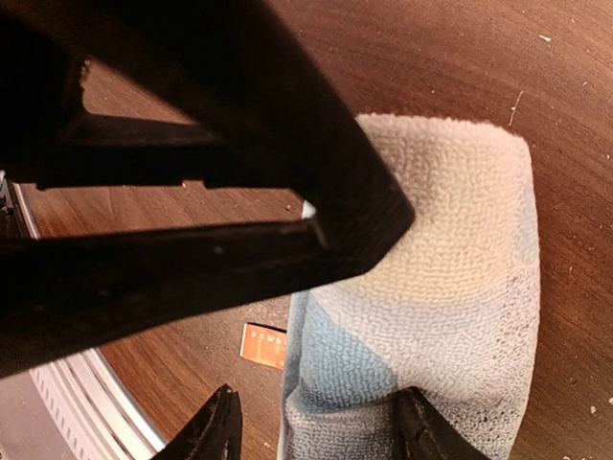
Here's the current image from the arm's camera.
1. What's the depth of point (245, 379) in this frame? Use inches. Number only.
5.4
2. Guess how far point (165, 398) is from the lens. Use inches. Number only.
6.1
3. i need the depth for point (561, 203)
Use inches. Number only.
3.9
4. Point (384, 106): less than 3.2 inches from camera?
no
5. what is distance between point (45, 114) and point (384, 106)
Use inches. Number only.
4.7
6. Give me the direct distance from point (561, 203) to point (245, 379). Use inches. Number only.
6.1
